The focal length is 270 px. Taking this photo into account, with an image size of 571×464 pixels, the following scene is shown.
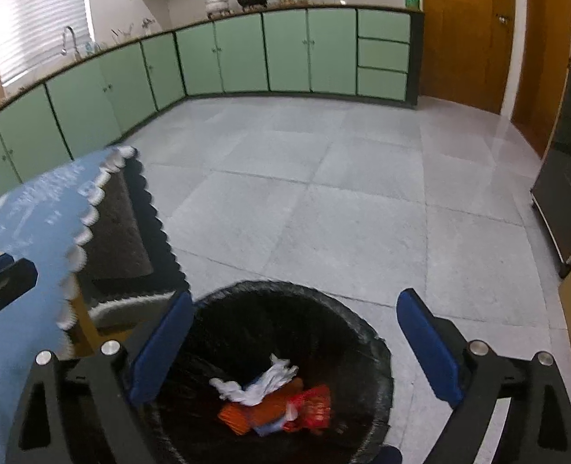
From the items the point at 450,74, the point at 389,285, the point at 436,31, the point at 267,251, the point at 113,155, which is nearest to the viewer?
the point at 113,155

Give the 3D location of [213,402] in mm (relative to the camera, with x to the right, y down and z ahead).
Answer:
(-139, 323, 424)

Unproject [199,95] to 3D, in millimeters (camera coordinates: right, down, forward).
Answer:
(-837, -1299, 2258)

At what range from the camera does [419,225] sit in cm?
87.7

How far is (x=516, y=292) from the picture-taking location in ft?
2.01

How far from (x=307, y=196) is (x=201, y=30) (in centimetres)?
191.6

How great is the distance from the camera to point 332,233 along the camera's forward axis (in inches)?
35.17

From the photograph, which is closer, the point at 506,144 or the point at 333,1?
the point at 506,144

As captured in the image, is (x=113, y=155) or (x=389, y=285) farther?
(x=389, y=285)

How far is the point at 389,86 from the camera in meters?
1.63

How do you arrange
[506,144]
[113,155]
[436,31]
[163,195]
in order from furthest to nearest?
[436,31]
[506,144]
[163,195]
[113,155]

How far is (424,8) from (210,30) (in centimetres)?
181.3

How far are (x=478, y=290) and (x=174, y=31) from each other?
111.53 inches

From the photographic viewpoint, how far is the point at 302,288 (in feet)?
1.32

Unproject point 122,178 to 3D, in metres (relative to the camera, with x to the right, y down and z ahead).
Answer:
(-0.325, -0.103, 0.456)

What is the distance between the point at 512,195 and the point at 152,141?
7.151 ft

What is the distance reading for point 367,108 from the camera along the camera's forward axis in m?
1.70

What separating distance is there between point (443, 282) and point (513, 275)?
295 mm

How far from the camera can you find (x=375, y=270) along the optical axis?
0.77m

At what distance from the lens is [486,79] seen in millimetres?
1578

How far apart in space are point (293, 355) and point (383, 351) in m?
0.21

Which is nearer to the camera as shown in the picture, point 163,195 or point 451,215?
point 451,215

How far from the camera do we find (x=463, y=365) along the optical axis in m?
0.06
